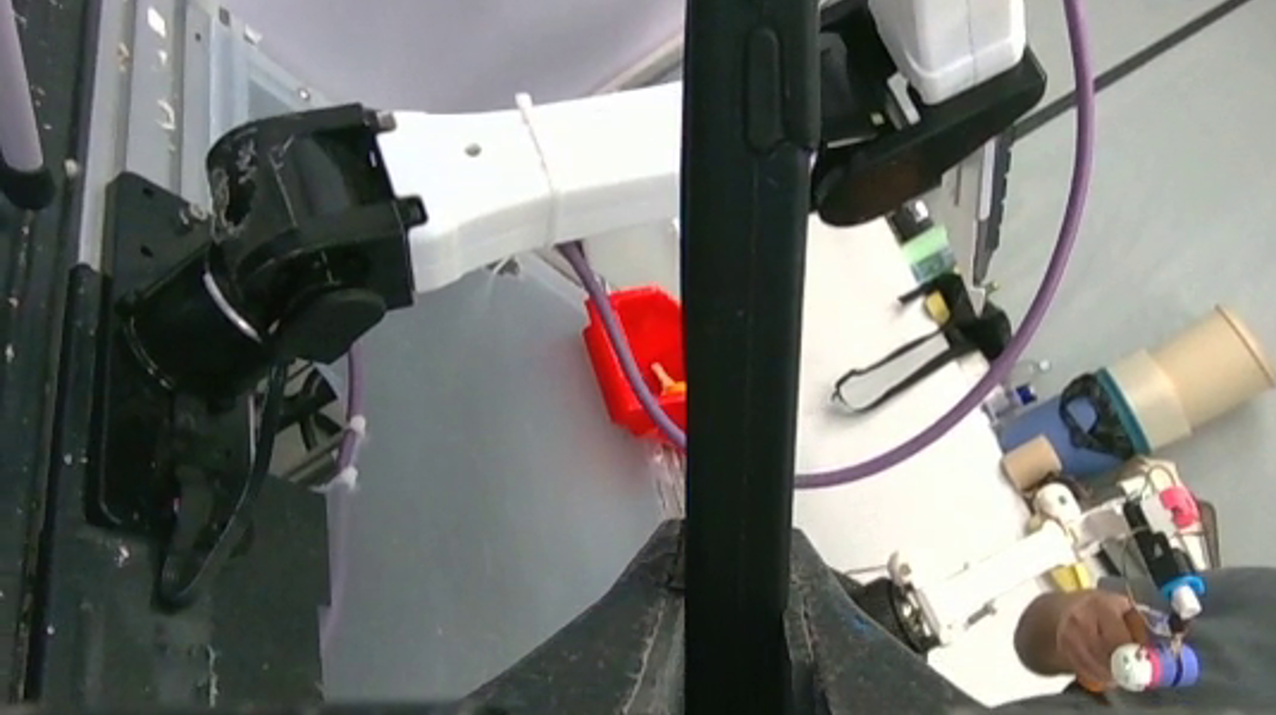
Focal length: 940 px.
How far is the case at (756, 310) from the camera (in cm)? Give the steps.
True span ≈ 1.2 cm
Endpoints: (685, 309), (800, 311)
Span in pixels = √((800 - 685)² + (311 - 309)²) = 115 px
Depth = focal length × true span / span in pixels = 940 × 1.2 / 115 = 9.8 cm
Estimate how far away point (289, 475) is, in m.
0.470
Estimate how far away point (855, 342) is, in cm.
258.1
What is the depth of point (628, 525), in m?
0.771
